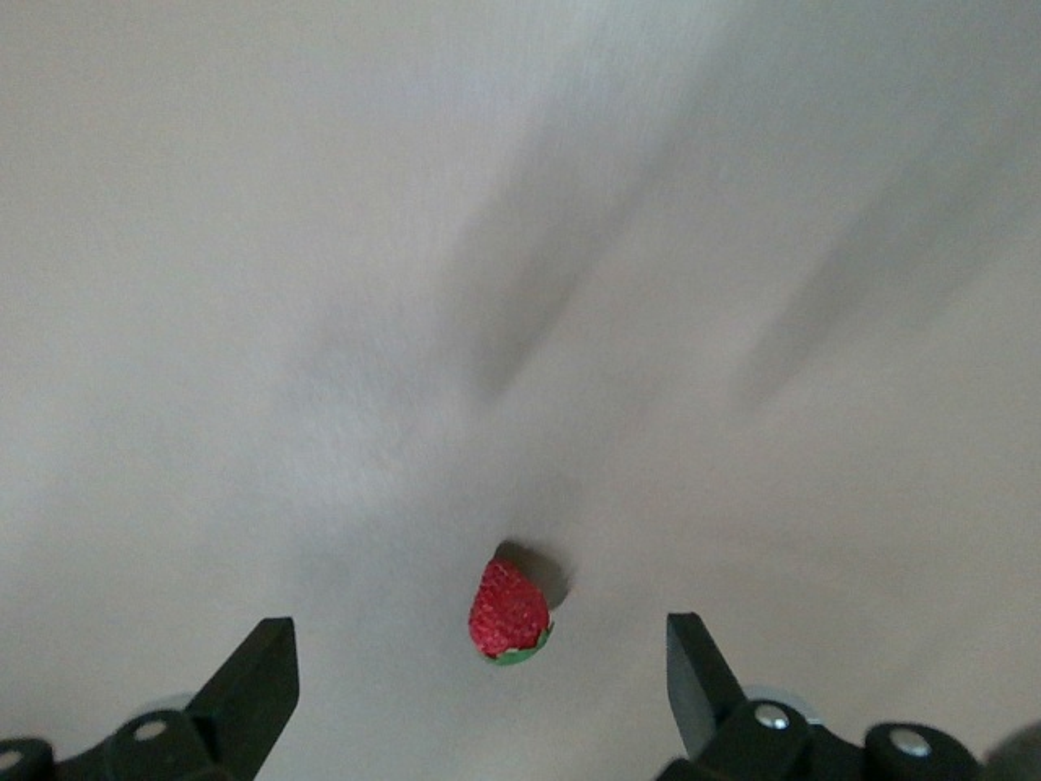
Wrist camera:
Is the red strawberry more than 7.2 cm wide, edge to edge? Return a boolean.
False

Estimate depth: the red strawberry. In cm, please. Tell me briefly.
About 21.9 cm.

